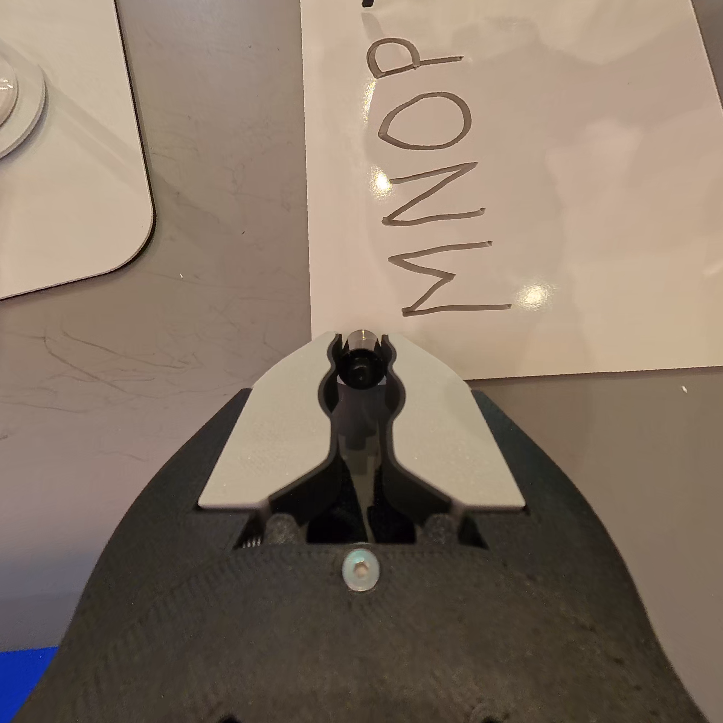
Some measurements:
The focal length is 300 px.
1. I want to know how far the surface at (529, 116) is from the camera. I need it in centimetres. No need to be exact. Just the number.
17
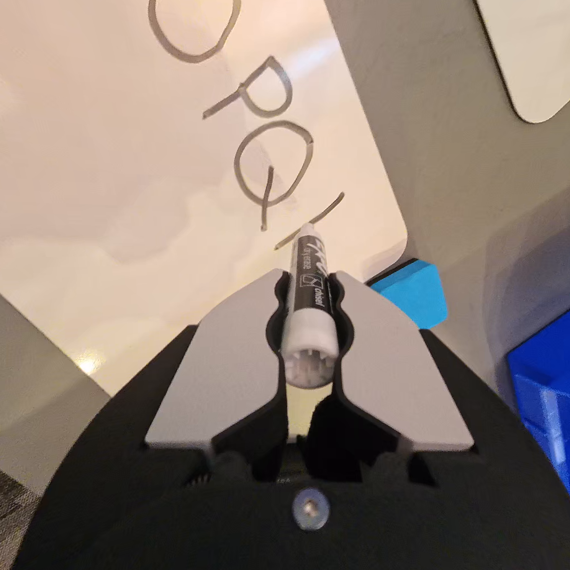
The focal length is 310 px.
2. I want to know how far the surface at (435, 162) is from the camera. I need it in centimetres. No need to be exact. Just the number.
22
